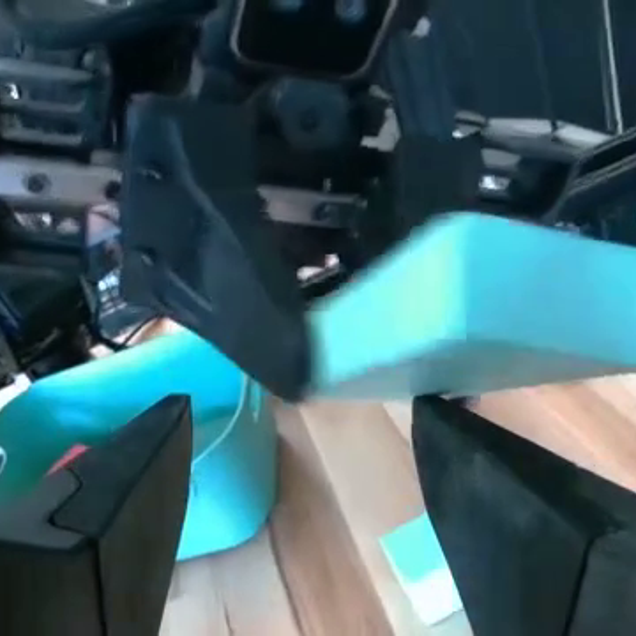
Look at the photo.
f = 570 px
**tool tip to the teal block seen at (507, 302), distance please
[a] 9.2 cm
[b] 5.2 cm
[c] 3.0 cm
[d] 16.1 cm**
b

